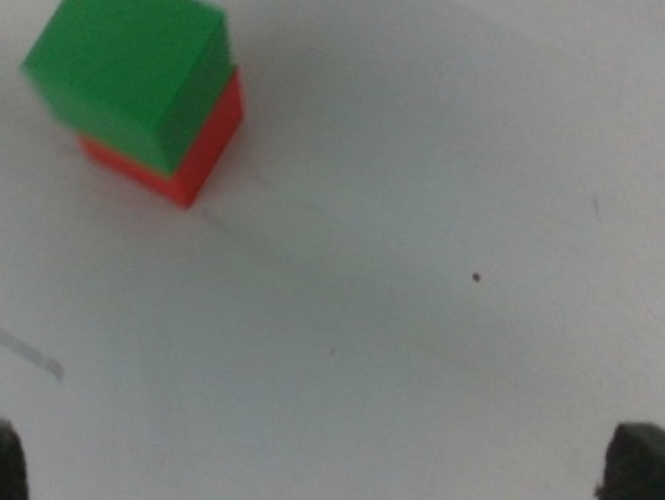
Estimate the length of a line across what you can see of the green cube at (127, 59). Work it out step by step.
Actual size ~ 6.3 cm
Endpoints: (50, 21), (211, 102)
Apparent size = sqrt((211 - 50)**2 + (102 - 21)**2) = 180 px
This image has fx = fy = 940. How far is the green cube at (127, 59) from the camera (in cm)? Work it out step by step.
Depth = focal length * actual size / apparent size = 940 * 6.3 / 180 = 32.9 cm
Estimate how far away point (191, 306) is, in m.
0.40
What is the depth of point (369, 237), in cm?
39.8
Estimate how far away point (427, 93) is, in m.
0.42
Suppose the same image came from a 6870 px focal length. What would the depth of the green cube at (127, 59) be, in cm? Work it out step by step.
Depth = focal length * actual size / apparent size = 6870 * 6.3 / 180 = 240.4 cm
